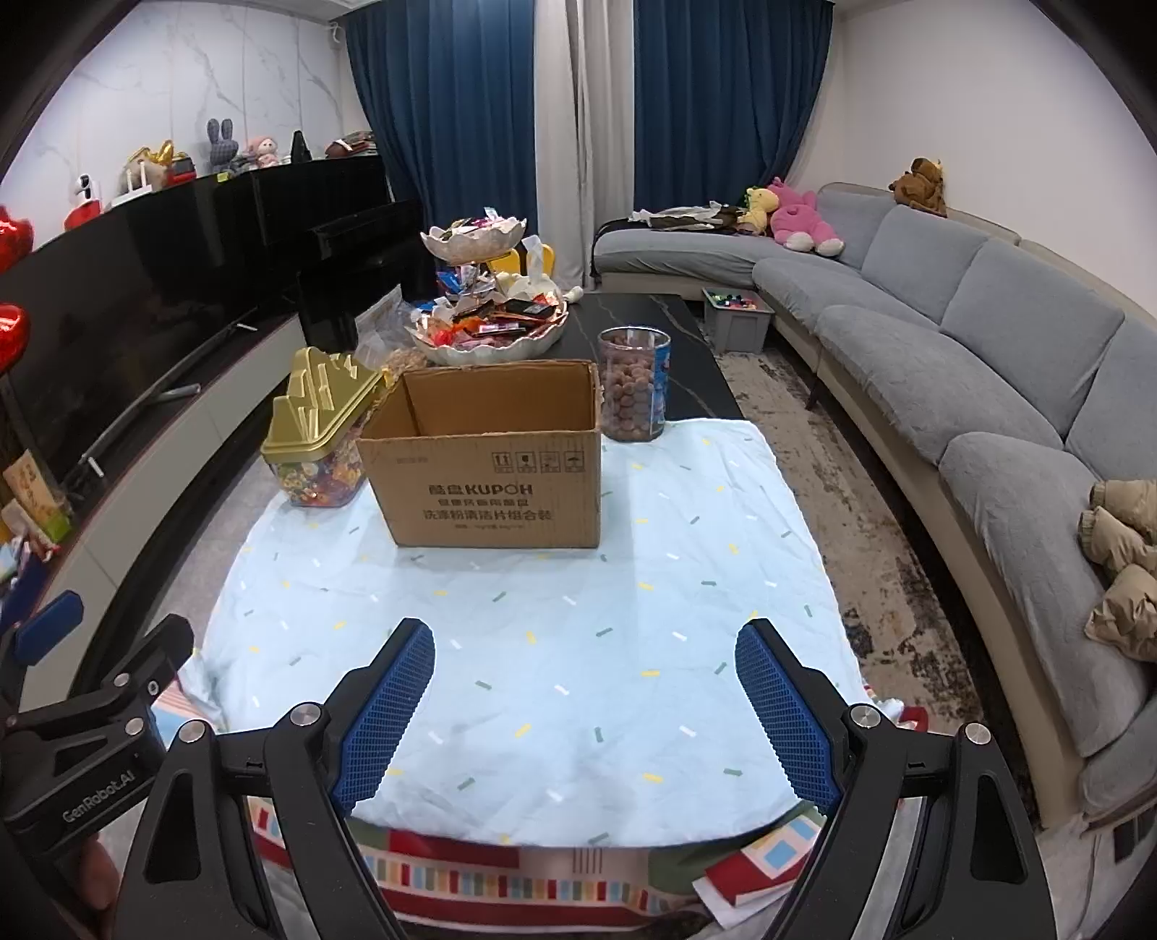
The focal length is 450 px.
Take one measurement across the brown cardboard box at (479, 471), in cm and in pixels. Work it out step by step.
Physical size ≈ 20.5 cm
Edge pixels: (479, 366), (479, 547)
Size in the image = 547 - 366 = 181 px
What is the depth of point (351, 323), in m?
1.965
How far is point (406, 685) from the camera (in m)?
0.094
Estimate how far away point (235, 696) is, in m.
0.324
